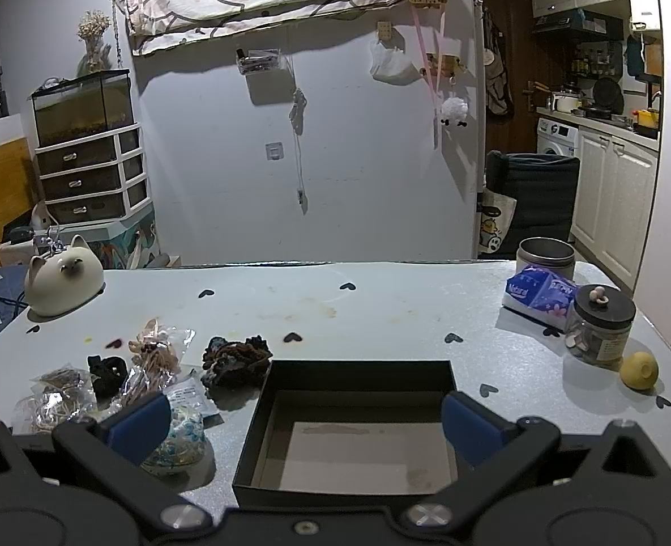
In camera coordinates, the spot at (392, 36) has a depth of 115.6 centimeters.
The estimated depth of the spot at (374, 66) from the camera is 120.7 centimeters.
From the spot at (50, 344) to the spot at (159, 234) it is 94.4 centimeters.
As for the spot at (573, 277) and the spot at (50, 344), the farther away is the spot at (573, 277).
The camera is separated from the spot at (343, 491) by 36.7 centimeters.
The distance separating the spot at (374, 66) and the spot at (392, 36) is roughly 11.7 centimeters.
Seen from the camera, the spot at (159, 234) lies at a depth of 149.9 centimeters.
